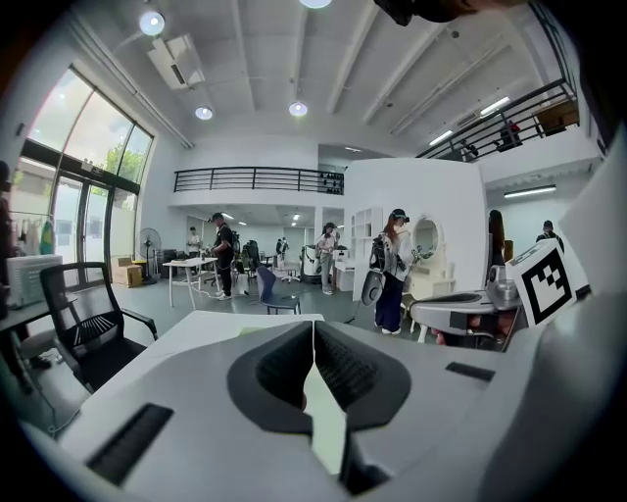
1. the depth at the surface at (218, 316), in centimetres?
70.2 centimetres.
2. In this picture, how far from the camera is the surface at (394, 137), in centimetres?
572.0 centimetres.
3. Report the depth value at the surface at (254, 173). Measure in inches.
196.3 inches.
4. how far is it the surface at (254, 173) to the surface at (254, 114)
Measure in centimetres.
277.6 centimetres.
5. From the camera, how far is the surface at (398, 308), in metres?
1.802 metres.
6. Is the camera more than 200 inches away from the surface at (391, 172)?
No.
